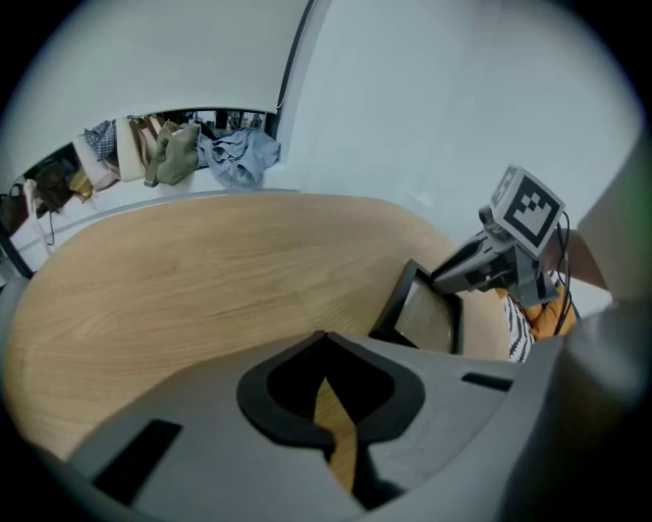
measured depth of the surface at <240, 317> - 116 mm
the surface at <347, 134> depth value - 613 mm
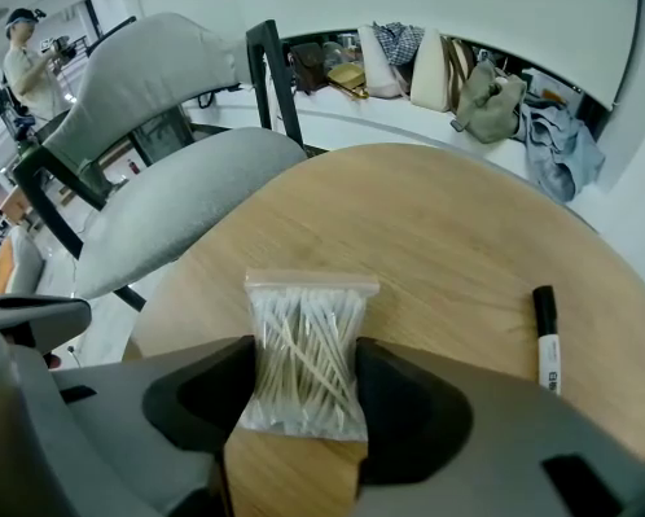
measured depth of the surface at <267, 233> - 167 mm
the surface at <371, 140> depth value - 707 mm
